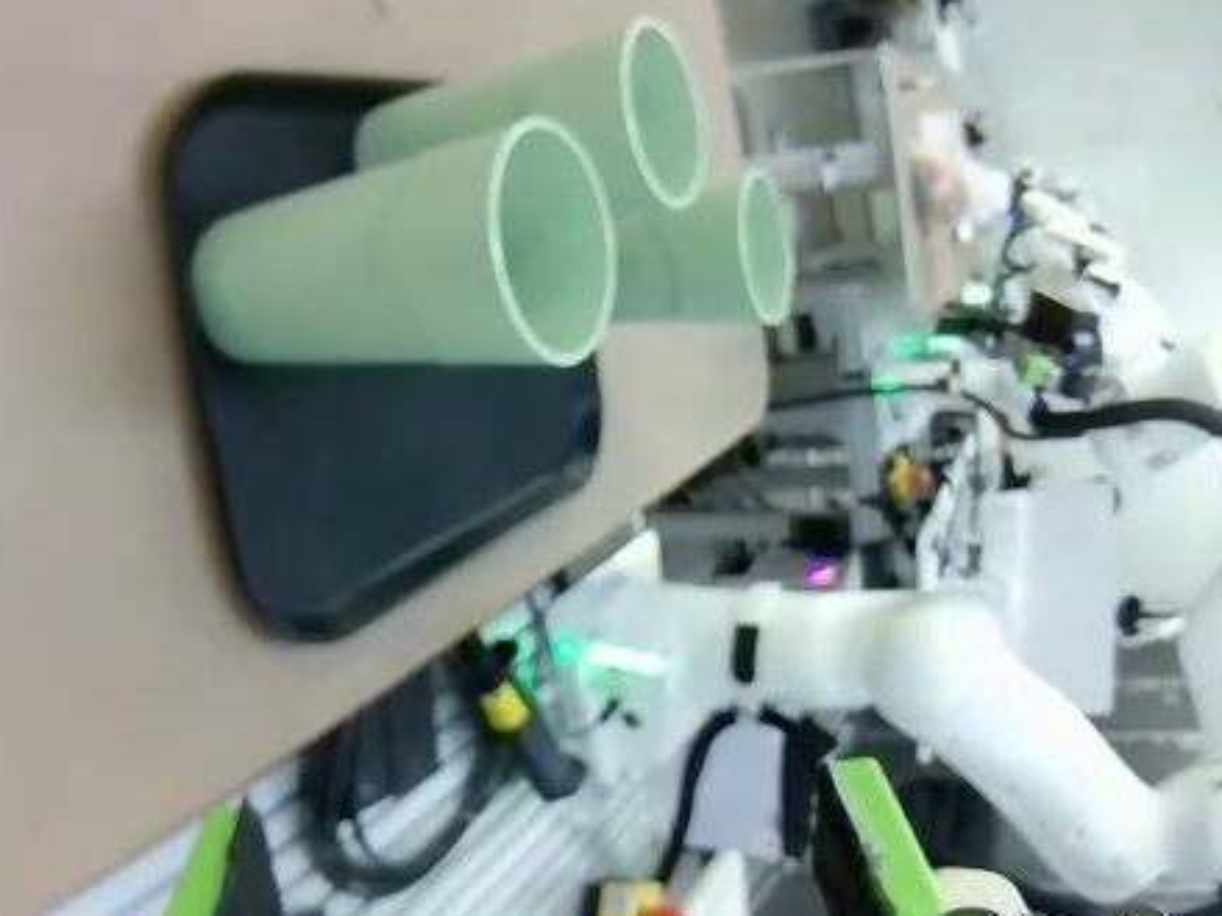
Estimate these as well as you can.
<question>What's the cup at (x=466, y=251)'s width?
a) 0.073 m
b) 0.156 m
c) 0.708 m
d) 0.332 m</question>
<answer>a)</answer>
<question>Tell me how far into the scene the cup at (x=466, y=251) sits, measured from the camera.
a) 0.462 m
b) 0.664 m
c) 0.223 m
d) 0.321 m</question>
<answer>d)</answer>
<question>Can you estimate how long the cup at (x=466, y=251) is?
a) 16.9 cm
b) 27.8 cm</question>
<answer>a)</answer>
